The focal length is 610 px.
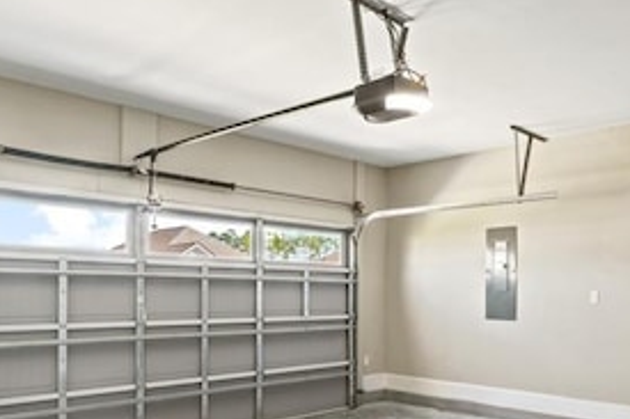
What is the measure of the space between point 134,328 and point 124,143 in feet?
5.47

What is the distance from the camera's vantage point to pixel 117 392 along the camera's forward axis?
5.73 meters

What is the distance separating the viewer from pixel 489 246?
22.5 ft

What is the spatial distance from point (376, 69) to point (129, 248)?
2874mm

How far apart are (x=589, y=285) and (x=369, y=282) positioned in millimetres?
2930

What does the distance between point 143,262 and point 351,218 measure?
8.78 feet

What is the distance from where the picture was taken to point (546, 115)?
559cm

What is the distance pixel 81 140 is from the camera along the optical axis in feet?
19.1

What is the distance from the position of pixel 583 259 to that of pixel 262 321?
3.44m

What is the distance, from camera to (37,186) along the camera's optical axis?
18.2 feet

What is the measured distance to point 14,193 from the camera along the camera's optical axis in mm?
5513

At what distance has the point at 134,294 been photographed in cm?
596

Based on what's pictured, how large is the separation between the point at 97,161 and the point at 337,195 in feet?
9.11

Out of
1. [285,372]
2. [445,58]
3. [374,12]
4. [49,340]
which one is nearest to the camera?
[374,12]

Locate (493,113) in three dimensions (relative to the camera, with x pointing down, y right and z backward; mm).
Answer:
(-877, 1677, -5627)

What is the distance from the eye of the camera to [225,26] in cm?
422

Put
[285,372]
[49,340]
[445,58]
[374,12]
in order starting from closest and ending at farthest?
[374,12], [445,58], [49,340], [285,372]

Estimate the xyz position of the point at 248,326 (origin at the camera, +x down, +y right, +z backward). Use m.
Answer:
(1.26, -0.65, -6.63)

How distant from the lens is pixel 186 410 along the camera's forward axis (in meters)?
6.16

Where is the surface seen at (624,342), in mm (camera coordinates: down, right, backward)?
(1287, 3010, -5441)

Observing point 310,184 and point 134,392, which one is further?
point 310,184

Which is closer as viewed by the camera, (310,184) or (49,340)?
(49,340)

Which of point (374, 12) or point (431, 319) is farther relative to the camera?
point (431, 319)
